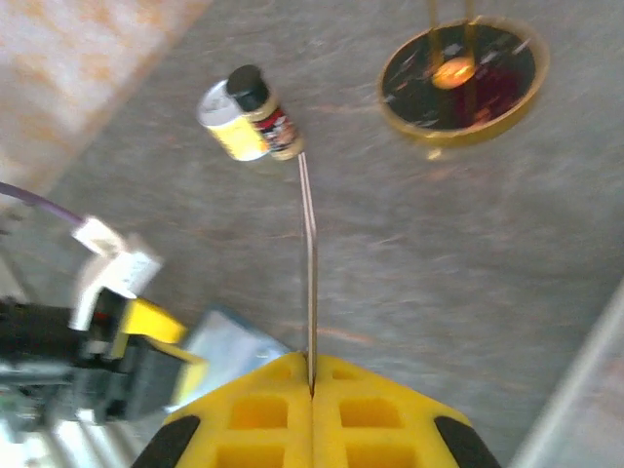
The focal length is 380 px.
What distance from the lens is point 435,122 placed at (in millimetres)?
360

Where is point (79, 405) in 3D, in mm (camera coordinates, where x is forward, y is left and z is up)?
(266, 167, -123)

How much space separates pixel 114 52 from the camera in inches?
26.37

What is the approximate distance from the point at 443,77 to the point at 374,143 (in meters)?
0.092

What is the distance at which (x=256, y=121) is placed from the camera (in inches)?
15.09

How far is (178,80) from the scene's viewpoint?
0.600m

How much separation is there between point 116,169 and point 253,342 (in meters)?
0.374

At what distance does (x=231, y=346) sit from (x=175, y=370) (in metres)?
0.056

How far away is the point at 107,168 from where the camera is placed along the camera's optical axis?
565mm

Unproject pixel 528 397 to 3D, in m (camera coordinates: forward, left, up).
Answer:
(0.256, -0.144, -0.113)

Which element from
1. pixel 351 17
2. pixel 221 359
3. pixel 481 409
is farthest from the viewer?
pixel 351 17

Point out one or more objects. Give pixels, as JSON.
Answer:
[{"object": "edge-on credit card", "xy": [312, 293]}]

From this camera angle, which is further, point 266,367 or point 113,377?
point 113,377

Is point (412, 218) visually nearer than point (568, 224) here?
No

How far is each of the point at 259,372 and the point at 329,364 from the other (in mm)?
15

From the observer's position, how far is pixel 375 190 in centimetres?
37.4

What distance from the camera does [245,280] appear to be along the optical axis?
384mm

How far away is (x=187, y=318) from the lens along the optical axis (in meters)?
0.389
